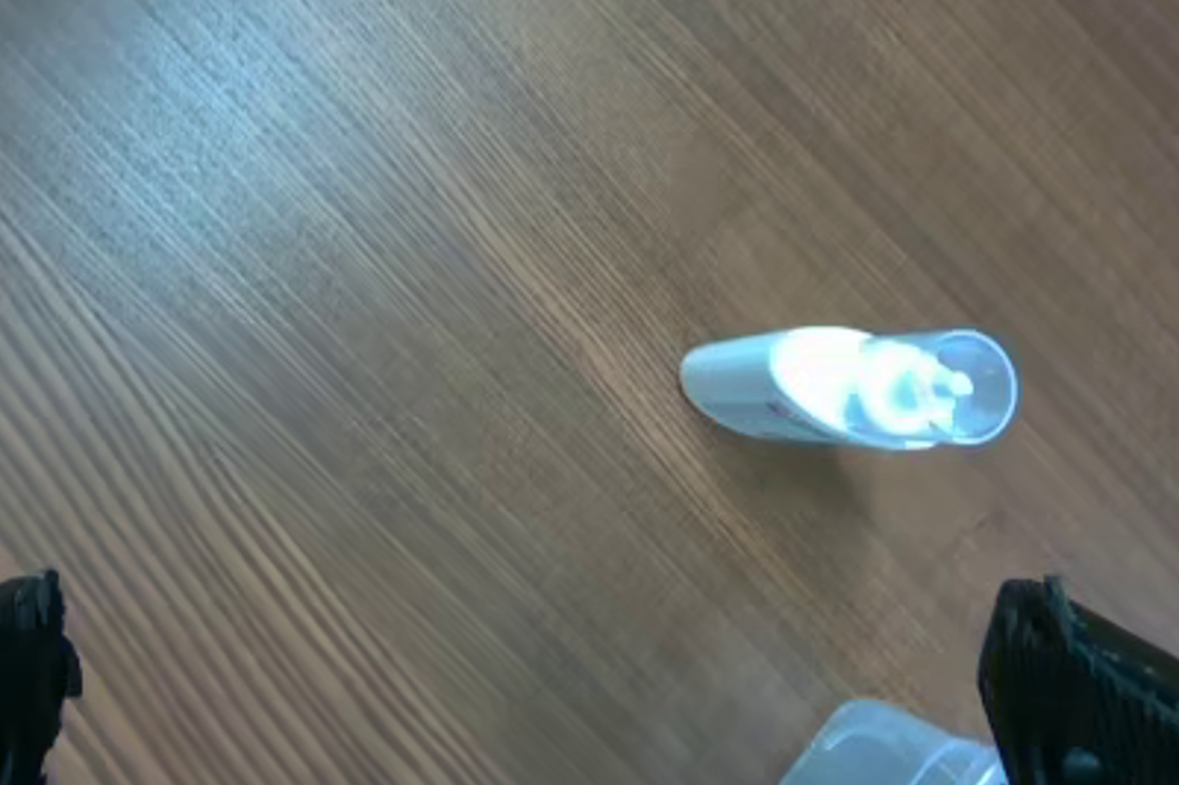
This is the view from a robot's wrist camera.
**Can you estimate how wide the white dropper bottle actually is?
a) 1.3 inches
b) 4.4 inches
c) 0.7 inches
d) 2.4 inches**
a

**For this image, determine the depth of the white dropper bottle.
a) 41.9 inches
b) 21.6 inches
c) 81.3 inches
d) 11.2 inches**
d

